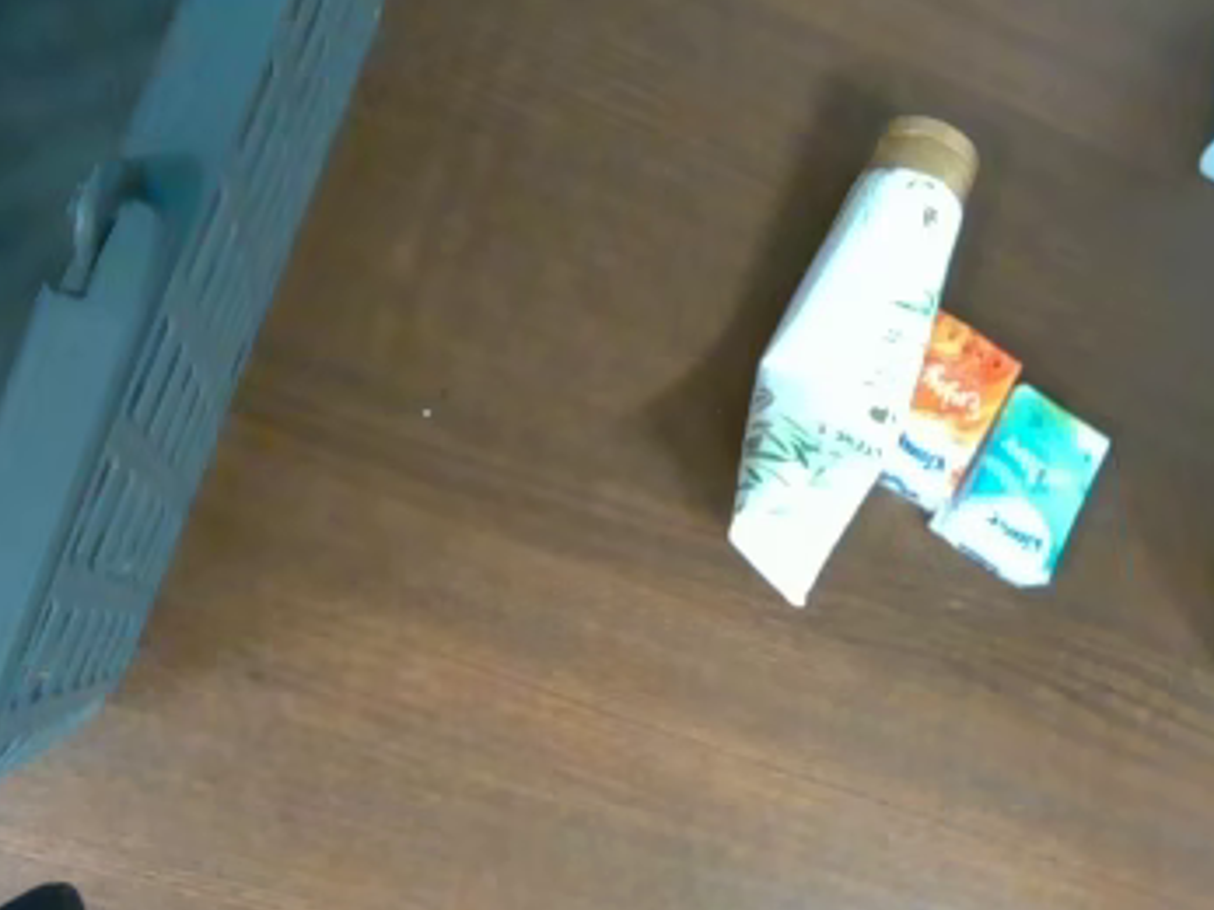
Q1. I'm curious how long the teal packet is. (in cm)
A1. The actual length of the teal packet is close to 7.7 cm.

Q2. the teal packet how wide
(in cm)
A2. To grasp the teal packet, the gripper must open about 5.0 cm.

